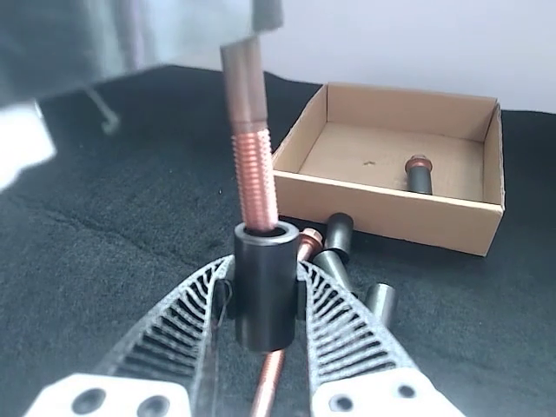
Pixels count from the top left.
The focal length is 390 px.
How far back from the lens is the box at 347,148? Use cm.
36.9 centimetres

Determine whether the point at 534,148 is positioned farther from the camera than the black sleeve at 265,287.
yes

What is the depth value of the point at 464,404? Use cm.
19.5 centimetres

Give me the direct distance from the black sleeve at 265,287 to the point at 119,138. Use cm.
37.4 centimetres

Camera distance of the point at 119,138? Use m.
0.431 metres

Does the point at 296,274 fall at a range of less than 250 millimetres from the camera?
yes

